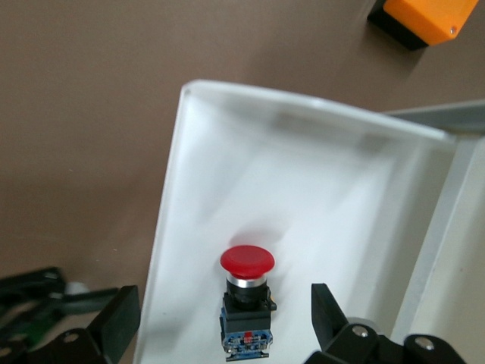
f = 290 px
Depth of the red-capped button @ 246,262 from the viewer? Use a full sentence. The camera sees the red-capped button @ 246,262 at a depth of 20.0 centimeters.
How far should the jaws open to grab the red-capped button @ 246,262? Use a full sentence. From the image, the width of the red-capped button @ 246,262 is estimated at 3.7 centimeters.
